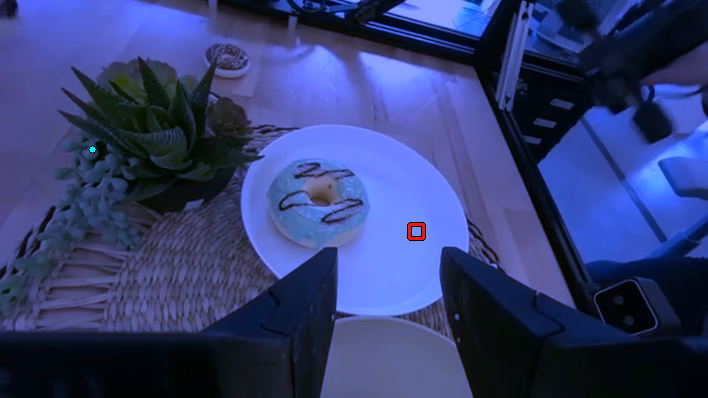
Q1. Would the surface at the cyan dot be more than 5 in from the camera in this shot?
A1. yes

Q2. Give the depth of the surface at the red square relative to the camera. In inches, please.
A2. 13

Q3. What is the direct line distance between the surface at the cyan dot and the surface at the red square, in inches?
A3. 10

